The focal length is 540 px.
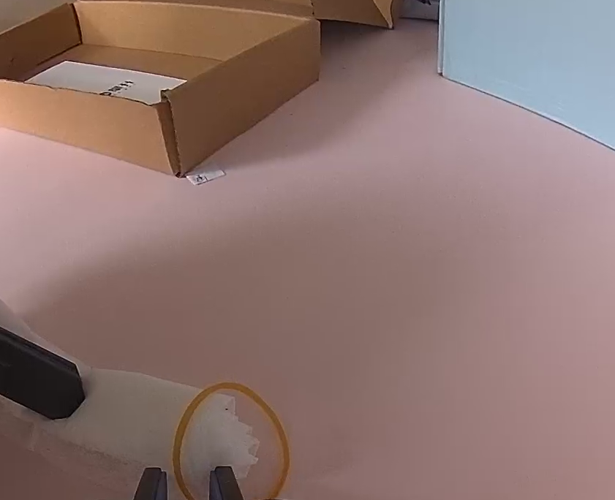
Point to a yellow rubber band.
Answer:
[279,430]

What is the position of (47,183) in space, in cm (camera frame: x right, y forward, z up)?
(-15.4, 30.4, 4.5)

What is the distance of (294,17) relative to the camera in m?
0.381

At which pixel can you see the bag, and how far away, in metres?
[126,417], 0.174 metres

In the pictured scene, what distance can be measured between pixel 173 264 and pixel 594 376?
194 mm

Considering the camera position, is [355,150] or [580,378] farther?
[355,150]

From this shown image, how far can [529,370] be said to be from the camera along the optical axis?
204mm

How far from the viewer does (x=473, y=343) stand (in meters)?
0.215

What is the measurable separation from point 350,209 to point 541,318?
109 mm

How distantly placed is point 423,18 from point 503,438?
1.529 ft

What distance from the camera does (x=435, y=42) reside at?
0.479m

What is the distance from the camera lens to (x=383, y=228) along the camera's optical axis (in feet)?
0.877

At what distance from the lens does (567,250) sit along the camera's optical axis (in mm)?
261

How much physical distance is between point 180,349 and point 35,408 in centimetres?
6.2

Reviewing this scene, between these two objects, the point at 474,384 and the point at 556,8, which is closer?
the point at 474,384

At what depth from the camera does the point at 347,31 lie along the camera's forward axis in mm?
495

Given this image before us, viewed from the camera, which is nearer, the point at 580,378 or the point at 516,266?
the point at 580,378

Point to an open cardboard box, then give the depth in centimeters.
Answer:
[126, 103], 27.8 centimeters

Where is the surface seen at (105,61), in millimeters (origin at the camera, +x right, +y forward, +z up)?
(-171, 452, 177)

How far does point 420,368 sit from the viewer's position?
0.204 m
